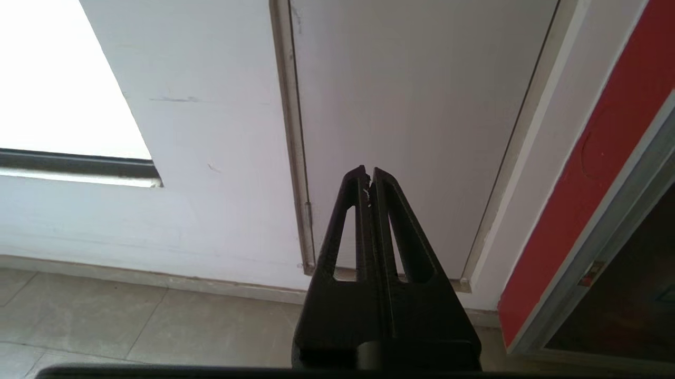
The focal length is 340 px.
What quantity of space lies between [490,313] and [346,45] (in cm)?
99.7

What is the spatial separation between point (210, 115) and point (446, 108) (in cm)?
55.4

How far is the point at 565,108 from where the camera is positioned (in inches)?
27.18

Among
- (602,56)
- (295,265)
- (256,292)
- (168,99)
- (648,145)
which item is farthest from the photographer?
(256,292)

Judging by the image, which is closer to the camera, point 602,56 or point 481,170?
point 602,56

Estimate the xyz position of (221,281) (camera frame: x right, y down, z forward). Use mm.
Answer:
(-458, 347, 1326)

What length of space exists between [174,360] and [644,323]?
1.369 metres

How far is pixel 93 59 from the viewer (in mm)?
870

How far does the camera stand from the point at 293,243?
1.110m

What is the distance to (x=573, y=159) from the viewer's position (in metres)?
0.742

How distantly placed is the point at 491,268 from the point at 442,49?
2.205 ft

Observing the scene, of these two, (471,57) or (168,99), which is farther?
(168,99)

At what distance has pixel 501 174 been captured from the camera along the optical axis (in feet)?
2.810

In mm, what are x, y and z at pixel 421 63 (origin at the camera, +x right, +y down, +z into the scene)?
(169, -265, 711)

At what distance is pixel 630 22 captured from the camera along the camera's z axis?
1.902 ft

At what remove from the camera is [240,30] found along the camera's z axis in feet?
2.257

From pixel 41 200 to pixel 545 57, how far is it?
1548mm

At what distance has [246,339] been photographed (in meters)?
1.223

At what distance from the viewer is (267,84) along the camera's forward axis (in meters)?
0.757

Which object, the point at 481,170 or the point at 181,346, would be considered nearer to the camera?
the point at 481,170

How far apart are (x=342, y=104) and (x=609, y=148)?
530 millimetres

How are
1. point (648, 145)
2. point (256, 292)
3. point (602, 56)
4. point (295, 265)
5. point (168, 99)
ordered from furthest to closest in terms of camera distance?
point (256, 292) → point (295, 265) → point (168, 99) → point (602, 56) → point (648, 145)

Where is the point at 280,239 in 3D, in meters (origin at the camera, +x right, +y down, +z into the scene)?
(-0.190, 0.154, 1.107)
